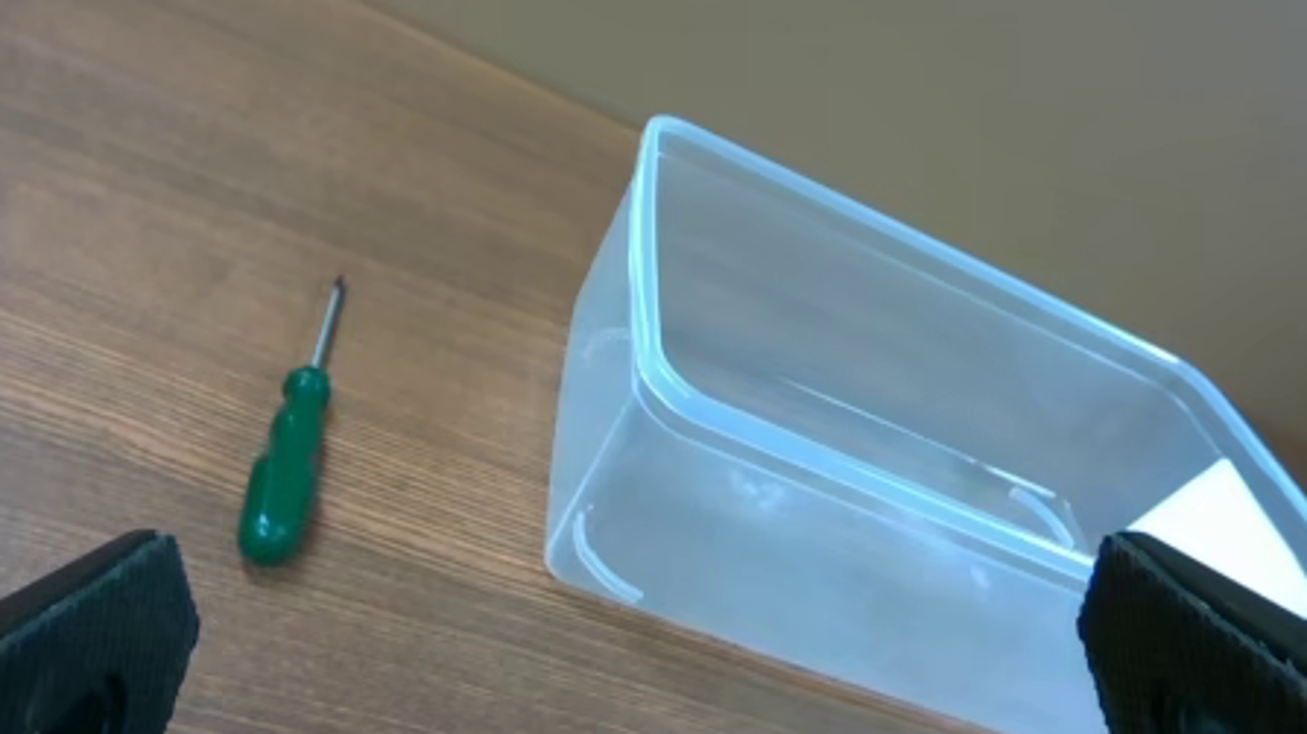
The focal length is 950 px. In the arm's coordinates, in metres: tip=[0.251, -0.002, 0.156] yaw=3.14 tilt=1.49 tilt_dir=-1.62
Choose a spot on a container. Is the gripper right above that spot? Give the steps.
Container: at (749, 492)
Going straight down, the gripper lands: below the picture
Gap right in the picture ≈ 0.077 m
Gap up in the picture ≈ 0.121 m
Picture right, in the arm's axes = (cos(yaw), sin(yaw)) = (cos(3.14), sin(3.14)) = (-1.000, 0.002)
Picture up, in the arm's axes = (-sin(yaw), cos(yaw)) = (-0.002, -1.000)
Move = gap right × picture right + gap up × picture up = 0.077 × (-1.000, 0.002) + 0.121 × (-0.002, -1.000) = (-0.077, -0.121) m
New position = tip + move = (0.251, -0.002) + (-0.077, -0.121) = (0.174, -0.123) m
Distance to move = √((-0.077)² + (-0.121)²) = 0.143 m
Lined up (within 0.02 m)? 0.143 ≥ 0.02, so no
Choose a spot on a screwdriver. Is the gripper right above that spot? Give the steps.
Screwdriver: at (282, 483)
Going straight down, the gripper lands: below the picture
Gap right in the picture ≈ -0.037 m
Gap up in the picture ≈ 0.132 m
Picture right, in the arm's axes = (cos(yaw), sin(yaw)) = (cos(3.14), sin(3.14)) = (-1.000, 0.002)
Picture up, in the arm's axes = (-sin(yaw), cos(yaw)) = (-0.002, -1.000)
Move = gap right × picture right + gap up × picture up = -0.037 × (-1.000, 0.002) + 0.132 × (-0.002, -1.000) = (0.037, -0.132) m
New position = tip + move = (0.251, -0.002) + (0.037, -0.132) = (0.288, -0.134) m
Distance to move = √(0.037² + (-0.132)²) = 0.137 m
Lined up (within 0.02 m)? 0.137 ≥ 0.02, so no
